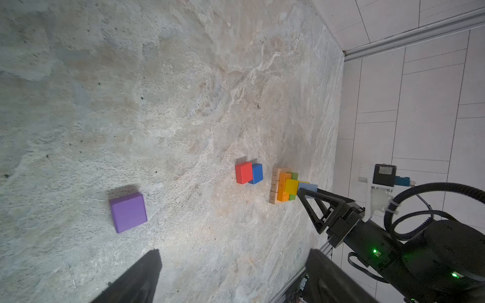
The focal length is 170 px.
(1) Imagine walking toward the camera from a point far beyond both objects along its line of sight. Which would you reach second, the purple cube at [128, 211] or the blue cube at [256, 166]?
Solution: the purple cube
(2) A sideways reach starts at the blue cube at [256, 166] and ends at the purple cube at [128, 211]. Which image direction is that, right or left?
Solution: left
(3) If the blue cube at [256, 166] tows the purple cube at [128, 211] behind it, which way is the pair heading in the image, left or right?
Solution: right
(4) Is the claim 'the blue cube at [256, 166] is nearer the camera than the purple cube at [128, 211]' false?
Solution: yes
